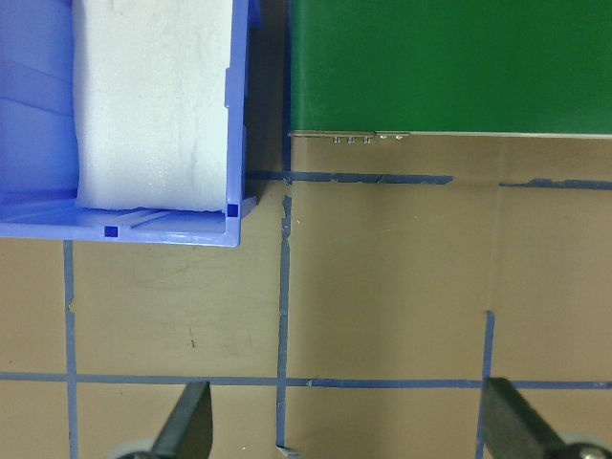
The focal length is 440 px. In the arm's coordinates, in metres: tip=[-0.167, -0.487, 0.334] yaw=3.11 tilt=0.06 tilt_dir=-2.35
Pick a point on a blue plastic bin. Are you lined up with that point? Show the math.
Blue plastic bin: pixel (39, 155)
Where the gripper would land: (310, 261)
Gap right in the image ≈ -0.241 m
Gap up in the image ≈ 0.114 m
Image right, in the arm's axes = (cos(yaw), sin(yaw)) = (cos(3.11), sin(3.11)) = (-1.000, 0.032)
Image up, in the arm's axes = (-sin(yaw), cos(yaw)) = (-0.032, -1.000)
Move = gap right × image right + gap up × image up = -0.241 × (-1.000, 0.032) + 0.114 × (-0.032, -1.000) = (0.237, -0.122) m
Goal = tip + move = (-0.167, -0.487) + (0.237, -0.122) = (0.070, -0.609) m
Length of the move = √(0.237² + (-0.122)²) = 0.267 m
Lined up (within 0.02 m)? 0.267 ≥ 0.02, so no
